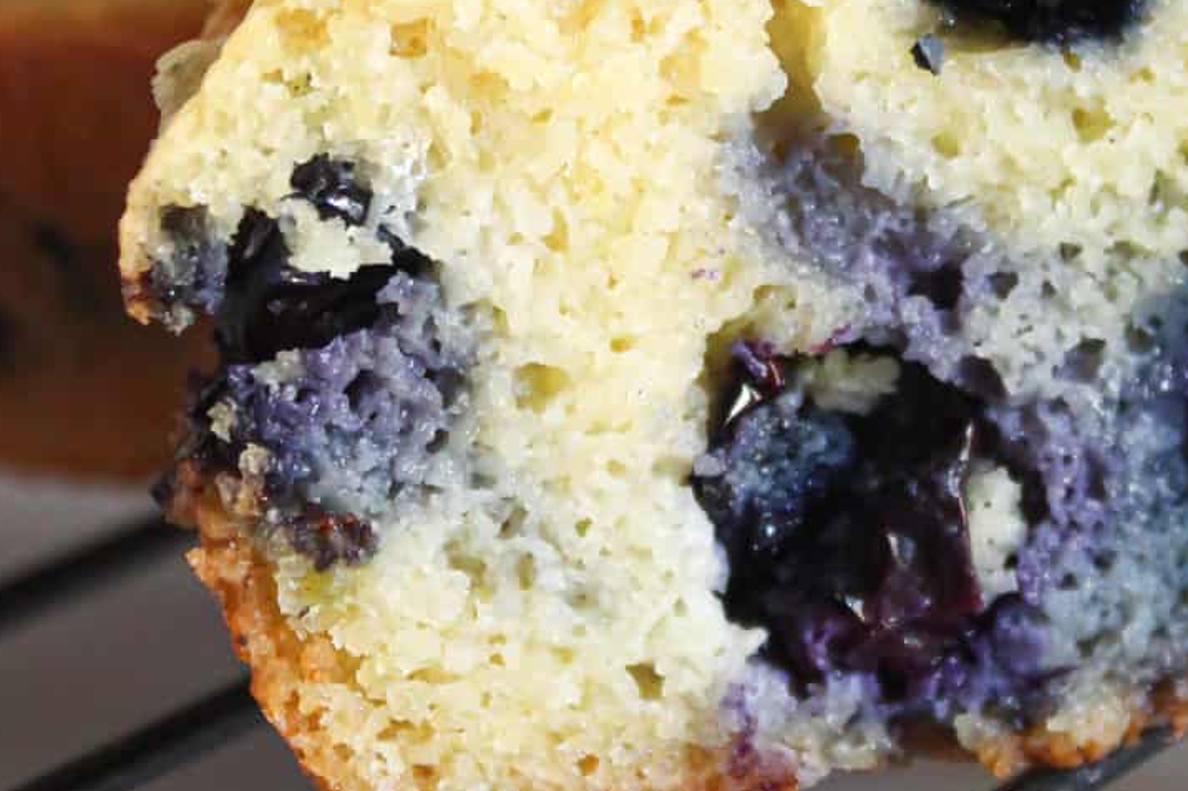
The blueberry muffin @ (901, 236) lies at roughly 25.4cm from the camera.
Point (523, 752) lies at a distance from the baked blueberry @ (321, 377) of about 2.1cm.
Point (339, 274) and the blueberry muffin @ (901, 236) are 2.7cm apart.
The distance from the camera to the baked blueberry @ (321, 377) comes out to 24.3cm.
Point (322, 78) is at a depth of 24.0cm.
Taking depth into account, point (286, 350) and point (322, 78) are 1.2cm apart.
